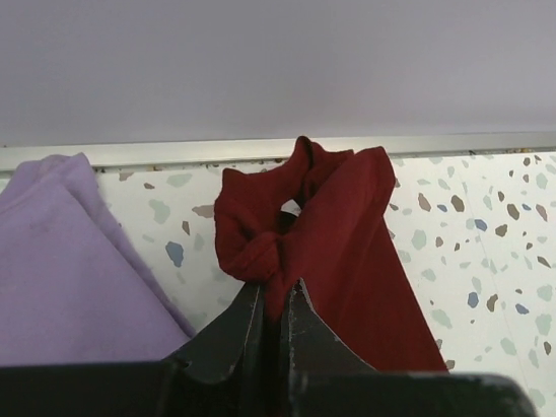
[INFO] camera depth of the point at (259,287) (metres): 0.123
[INFO] the point at (218,310) camera distance (metres): 0.312
[INFO] the point at (45,317) / the point at (540,175) distance (metres): 0.503
[INFO] the point at (517,126) depth from viewpoint (metres): 0.458
